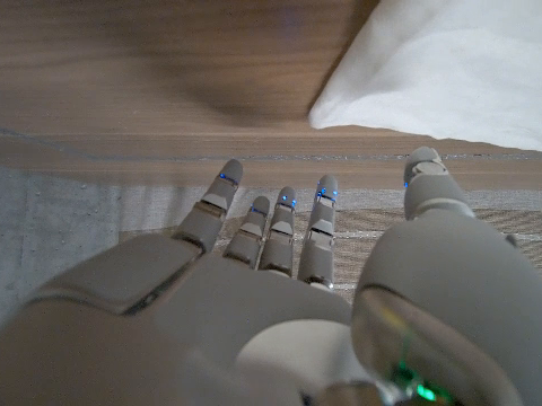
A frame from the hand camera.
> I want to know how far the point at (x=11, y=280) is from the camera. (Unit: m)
0.505 m
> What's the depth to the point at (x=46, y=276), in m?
0.556 m
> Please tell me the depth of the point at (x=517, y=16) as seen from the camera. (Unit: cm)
9.1 cm
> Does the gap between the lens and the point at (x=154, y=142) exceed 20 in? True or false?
false
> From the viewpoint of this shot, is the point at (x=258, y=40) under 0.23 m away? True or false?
true
